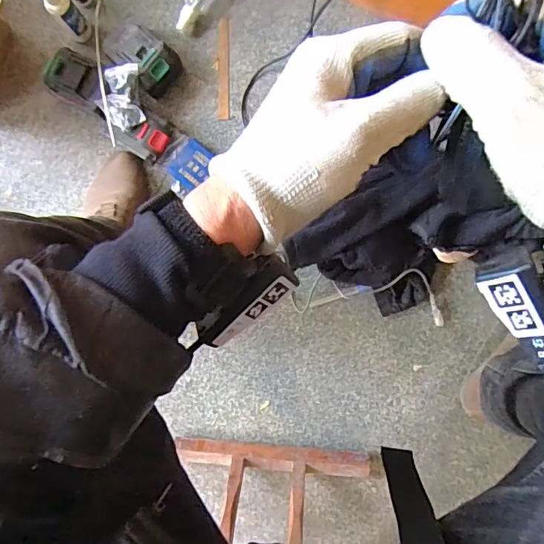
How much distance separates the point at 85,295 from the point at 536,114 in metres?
0.215

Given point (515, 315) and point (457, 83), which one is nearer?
point (457, 83)

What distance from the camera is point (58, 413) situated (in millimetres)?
215

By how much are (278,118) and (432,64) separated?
0.267ft

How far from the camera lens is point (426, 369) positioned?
0.744 metres

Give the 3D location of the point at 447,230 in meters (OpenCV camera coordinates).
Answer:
(0.245, -0.058, 0.677)

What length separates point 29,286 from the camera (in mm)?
211

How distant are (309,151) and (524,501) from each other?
29.2 centimetres

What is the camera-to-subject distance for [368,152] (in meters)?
0.230

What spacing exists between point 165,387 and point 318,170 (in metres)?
0.139

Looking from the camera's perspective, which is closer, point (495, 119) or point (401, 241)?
point (495, 119)

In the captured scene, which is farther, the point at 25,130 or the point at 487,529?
the point at 25,130

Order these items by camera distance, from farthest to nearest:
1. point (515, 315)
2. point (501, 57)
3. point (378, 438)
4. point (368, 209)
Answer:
point (378, 438) → point (368, 209) → point (515, 315) → point (501, 57)

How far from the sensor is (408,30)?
242 mm

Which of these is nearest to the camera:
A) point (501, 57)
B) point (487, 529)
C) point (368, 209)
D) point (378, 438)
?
point (501, 57)

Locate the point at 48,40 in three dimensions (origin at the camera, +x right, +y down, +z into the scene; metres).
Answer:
(-0.365, -0.378, 0.760)

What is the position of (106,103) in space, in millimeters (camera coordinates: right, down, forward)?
(-247, -251, 699)

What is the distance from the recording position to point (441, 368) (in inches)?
29.33

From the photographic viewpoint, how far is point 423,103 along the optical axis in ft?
0.783

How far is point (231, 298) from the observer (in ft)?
0.923

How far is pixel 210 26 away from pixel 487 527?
29.94 inches

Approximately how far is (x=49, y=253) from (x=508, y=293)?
27.4 centimetres

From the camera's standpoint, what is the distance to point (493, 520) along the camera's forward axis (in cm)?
35.4
